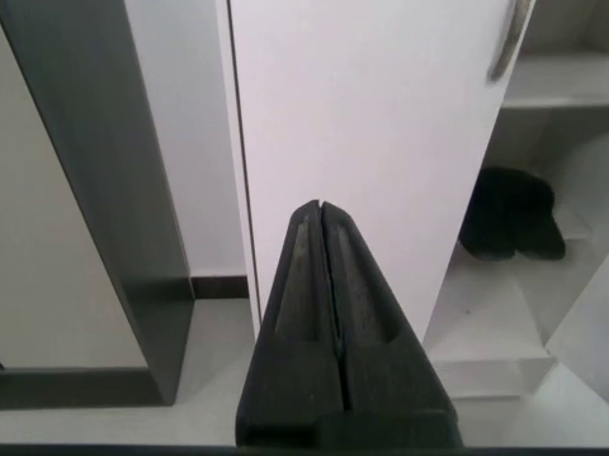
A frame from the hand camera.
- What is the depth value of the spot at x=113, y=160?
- 49.6 cm
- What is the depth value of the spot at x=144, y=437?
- 65.7 cm
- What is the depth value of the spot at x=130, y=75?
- 55.2 cm
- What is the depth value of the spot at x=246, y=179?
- 42.0 cm
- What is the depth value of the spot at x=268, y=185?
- 42.6 cm
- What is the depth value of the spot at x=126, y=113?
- 53.7 cm
